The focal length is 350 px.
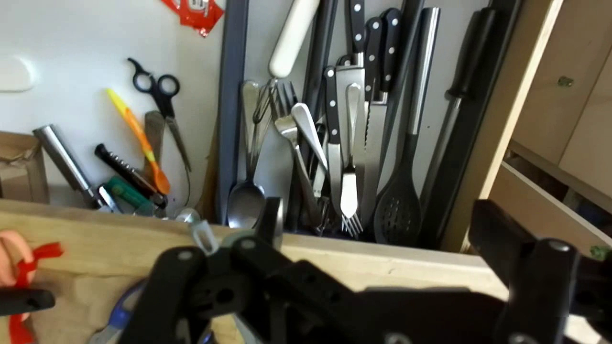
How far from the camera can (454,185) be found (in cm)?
49.5

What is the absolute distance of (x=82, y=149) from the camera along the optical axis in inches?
20.39

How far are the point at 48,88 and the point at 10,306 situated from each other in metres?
0.287

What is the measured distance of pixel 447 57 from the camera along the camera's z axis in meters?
0.471

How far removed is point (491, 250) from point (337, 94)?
14.03 inches

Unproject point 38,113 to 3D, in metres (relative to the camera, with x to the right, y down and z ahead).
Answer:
(-0.381, -0.084, 0.496)

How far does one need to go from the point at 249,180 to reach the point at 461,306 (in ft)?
1.475

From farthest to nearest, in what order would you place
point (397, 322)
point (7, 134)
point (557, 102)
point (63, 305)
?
point (557, 102), point (7, 134), point (63, 305), point (397, 322)

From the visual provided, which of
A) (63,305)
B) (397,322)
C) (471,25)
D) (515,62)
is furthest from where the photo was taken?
(471,25)

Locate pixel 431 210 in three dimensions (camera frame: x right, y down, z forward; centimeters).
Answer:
(19.0, 5.9, 54.4)

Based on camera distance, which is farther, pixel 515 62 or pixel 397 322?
pixel 515 62

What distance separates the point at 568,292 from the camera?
0.087 m

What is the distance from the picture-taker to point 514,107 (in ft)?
1.350

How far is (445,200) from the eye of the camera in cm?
51.2

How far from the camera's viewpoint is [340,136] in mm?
490

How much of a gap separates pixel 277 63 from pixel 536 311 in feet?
1.363

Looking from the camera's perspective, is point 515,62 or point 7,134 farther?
point 7,134

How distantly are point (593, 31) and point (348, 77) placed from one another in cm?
83.3

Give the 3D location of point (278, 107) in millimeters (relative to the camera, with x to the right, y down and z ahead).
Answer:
(-41, -91, 484)

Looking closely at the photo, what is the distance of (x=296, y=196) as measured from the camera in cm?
54.1

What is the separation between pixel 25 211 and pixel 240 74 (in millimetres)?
283

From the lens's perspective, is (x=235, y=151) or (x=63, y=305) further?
(x=235, y=151)

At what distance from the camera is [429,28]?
437 mm
